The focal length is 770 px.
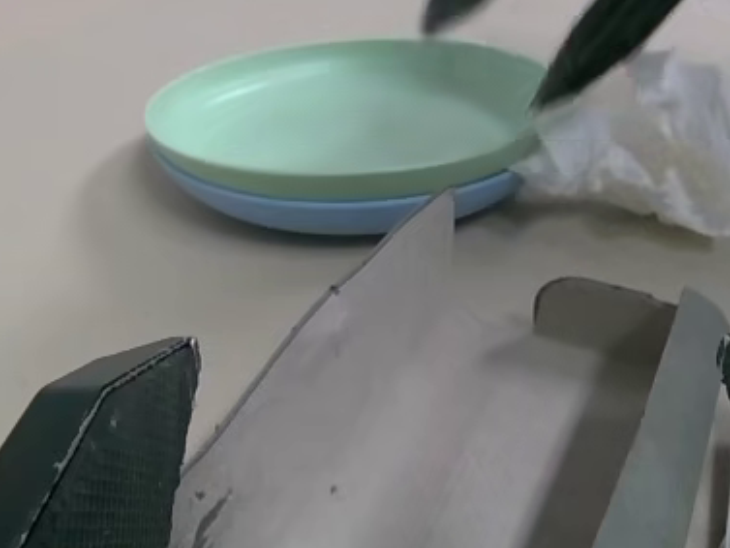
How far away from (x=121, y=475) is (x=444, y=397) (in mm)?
147

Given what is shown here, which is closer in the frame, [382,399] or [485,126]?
[382,399]

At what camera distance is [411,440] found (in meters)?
0.203

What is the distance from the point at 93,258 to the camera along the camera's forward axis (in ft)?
0.942

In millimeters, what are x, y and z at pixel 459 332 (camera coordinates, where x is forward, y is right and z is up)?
(235, 29, -18)

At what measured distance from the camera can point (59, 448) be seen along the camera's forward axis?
6.6 centimetres

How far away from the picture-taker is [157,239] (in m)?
0.297

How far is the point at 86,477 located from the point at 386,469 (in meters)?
0.135

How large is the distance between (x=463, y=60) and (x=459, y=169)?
12.8 centimetres

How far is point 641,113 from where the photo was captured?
261 mm

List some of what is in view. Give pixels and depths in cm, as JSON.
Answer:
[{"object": "light blue plate", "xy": [330, 210], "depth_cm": 26.7}]

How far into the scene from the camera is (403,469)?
19.6 cm

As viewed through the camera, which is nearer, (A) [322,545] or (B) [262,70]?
(A) [322,545]

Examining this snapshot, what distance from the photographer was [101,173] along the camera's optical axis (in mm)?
347

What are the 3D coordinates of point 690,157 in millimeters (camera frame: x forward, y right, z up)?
(257, 111, 40)

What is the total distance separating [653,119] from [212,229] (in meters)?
0.168

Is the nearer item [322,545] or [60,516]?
[60,516]

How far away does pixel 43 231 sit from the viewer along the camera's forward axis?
12.02 inches
